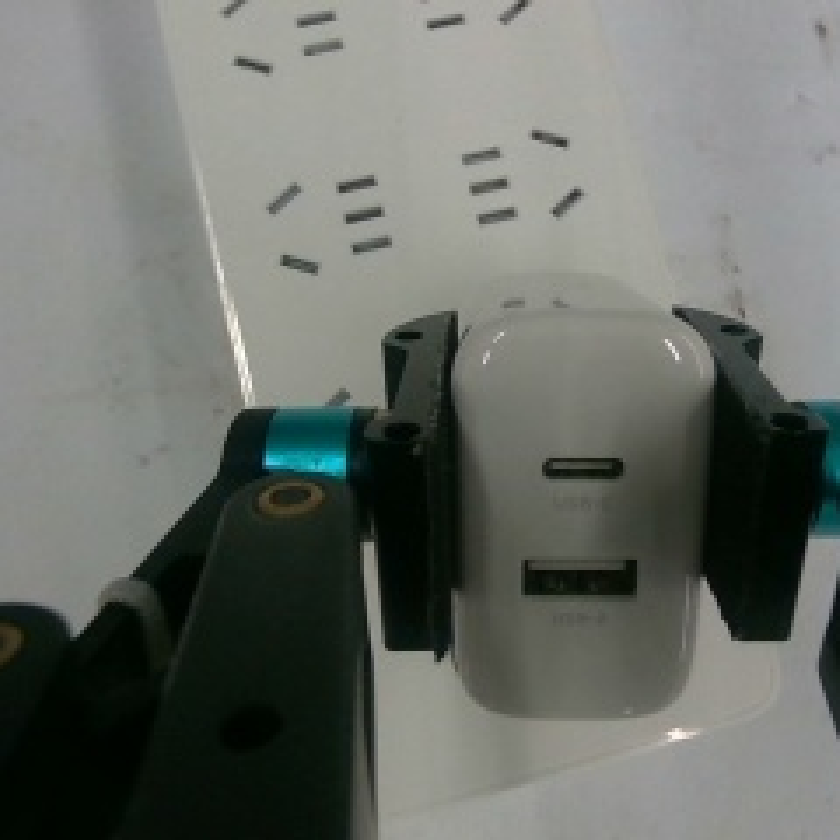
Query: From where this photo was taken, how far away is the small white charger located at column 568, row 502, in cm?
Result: The depth is 9.5 centimetres.
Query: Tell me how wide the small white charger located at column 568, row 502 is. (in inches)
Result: Approximately 1.2 inches.
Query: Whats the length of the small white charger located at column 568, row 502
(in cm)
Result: It comes to about 5.4 centimetres.
